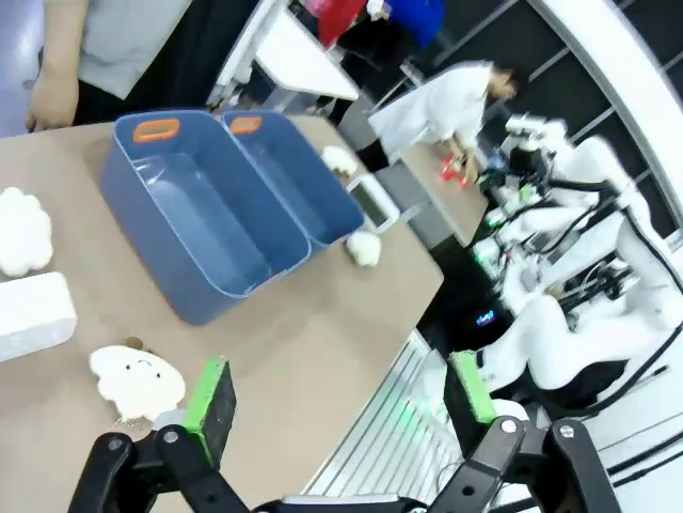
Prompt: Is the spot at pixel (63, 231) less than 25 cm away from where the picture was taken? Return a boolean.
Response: False

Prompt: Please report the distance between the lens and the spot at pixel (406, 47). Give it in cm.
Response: It's about 286.2 cm away.

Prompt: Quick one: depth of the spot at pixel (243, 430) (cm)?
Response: It's 42.0 cm away.

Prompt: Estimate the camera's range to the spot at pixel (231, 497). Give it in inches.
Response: 3.1 in or so.

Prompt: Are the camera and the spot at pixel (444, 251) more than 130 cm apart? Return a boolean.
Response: True

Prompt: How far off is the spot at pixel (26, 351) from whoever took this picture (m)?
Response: Depth: 0.274 m.

